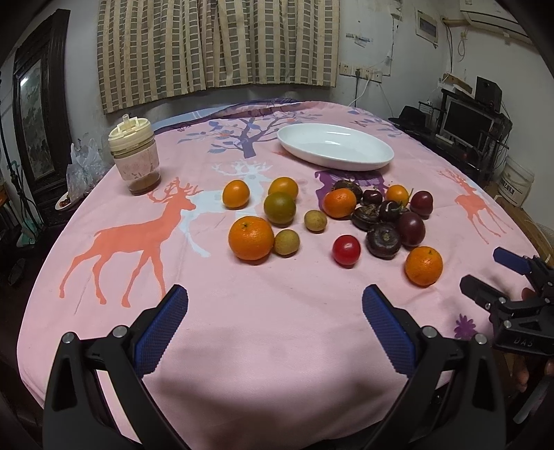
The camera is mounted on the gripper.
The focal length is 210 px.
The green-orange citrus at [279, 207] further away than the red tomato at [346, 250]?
yes
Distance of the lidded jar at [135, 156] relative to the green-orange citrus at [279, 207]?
24.2 centimeters
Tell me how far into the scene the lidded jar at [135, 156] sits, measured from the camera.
26.8 centimeters
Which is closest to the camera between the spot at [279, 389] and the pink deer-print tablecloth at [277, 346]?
the spot at [279, 389]
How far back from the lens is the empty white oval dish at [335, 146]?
45.4 centimeters
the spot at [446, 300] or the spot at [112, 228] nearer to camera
the spot at [446, 300]
